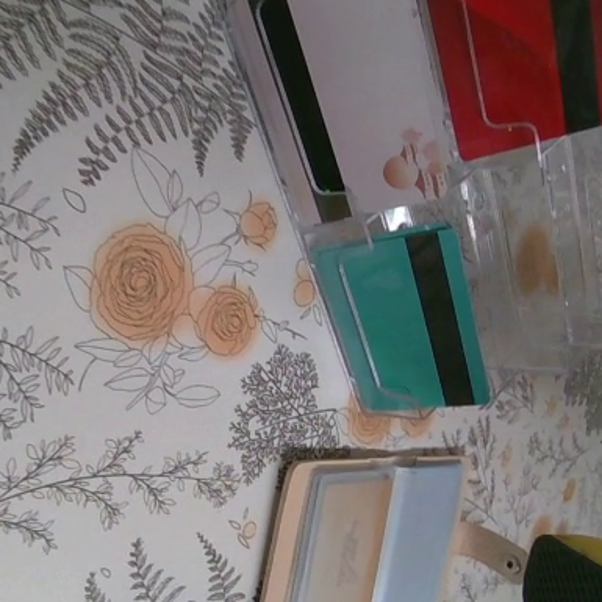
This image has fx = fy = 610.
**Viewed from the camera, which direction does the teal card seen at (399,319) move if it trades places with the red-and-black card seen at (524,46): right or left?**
right

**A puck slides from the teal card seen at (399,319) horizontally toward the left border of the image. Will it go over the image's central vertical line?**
yes

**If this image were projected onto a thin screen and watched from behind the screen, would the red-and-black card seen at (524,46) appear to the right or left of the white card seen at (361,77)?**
left

